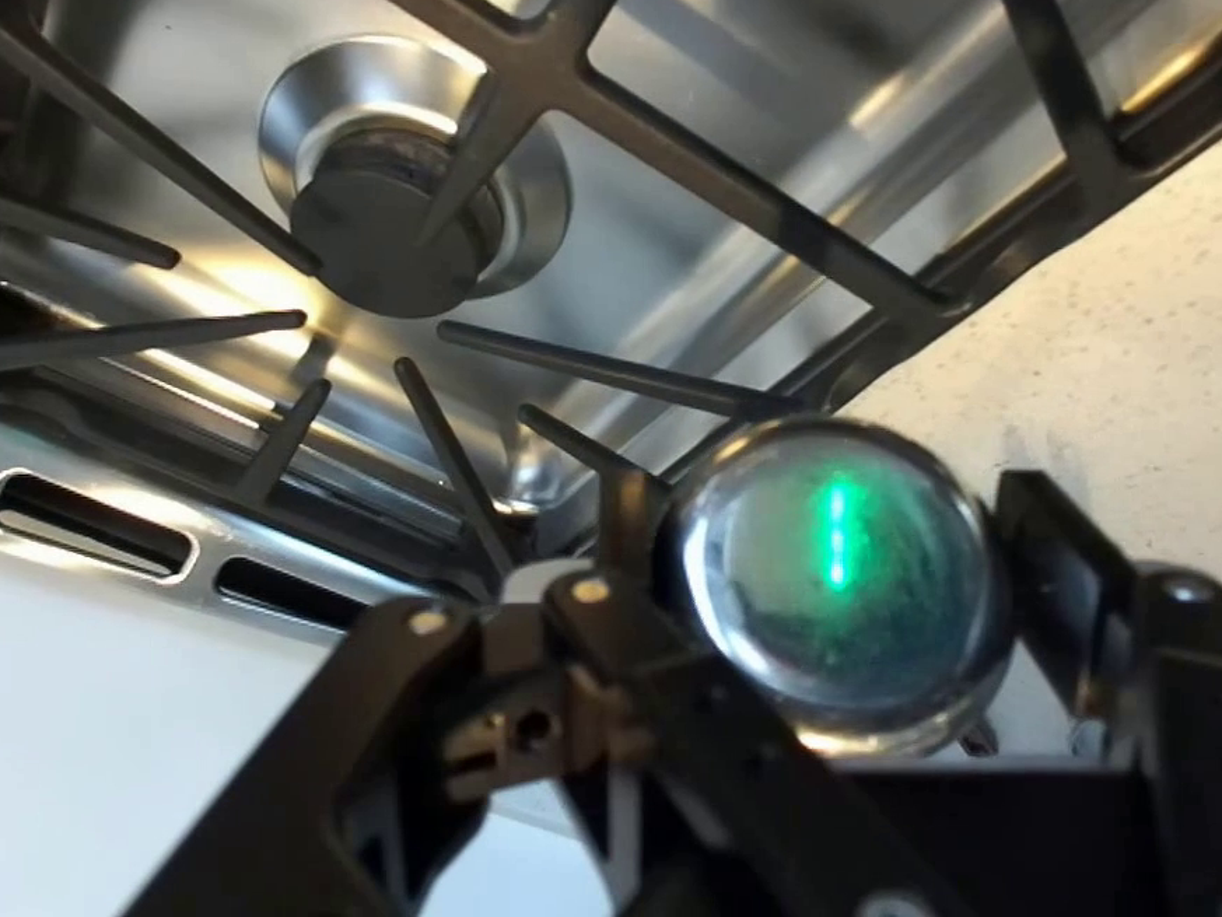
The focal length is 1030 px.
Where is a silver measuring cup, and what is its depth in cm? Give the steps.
Position in the image: (791, 611)
Edge pixels: (722, 447), (979, 711)
Size in pixels = sqrt((979 - 722)^2 + (711 - 447)^2) = 368 px
Actual size: about 5.4 cm
Depth = focal length * actual size / size in pixels = 1030 * 5.4 / 368 = 15.1 cm
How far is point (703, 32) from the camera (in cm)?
29.5
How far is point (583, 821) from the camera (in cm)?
11.9
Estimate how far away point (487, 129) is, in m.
0.277
